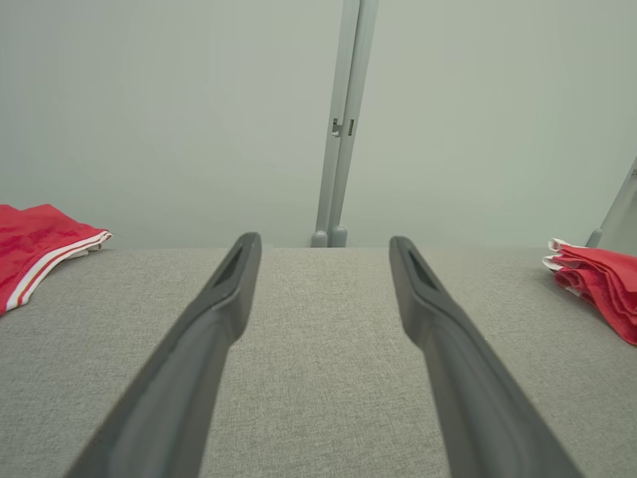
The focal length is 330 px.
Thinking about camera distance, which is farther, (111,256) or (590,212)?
(590,212)

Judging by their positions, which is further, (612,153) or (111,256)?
(612,153)

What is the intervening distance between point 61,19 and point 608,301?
2.777 feet

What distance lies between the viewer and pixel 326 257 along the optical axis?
434 mm

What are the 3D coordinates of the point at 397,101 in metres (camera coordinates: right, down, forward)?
(0.171, -0.296, 0.684)

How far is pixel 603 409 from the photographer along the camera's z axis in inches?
10.07

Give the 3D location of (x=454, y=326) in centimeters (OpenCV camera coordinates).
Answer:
(3.0, 1.9, 7.1)

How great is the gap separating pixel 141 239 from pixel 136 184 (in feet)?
0.39

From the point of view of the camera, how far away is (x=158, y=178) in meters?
0.62

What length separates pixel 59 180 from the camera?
0.58m

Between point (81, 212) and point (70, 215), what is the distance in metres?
0.02

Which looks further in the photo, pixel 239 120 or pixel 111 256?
pixel 239 120

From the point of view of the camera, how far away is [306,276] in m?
0.37

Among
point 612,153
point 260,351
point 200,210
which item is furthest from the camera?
point 612,153

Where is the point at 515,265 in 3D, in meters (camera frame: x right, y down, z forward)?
(0.290, 0.038, 0.474)

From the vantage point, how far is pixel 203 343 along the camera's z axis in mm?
68

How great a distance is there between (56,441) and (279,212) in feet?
1.87

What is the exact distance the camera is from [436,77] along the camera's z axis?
2.231 ft

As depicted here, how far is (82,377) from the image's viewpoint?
224 millimetres

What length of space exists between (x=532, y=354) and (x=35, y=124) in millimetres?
784

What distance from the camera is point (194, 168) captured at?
0.63 m

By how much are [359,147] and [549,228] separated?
0.71 metres

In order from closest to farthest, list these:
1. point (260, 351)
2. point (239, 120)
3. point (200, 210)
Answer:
point (260, 351) → point (239, 120) → point (200, 210)
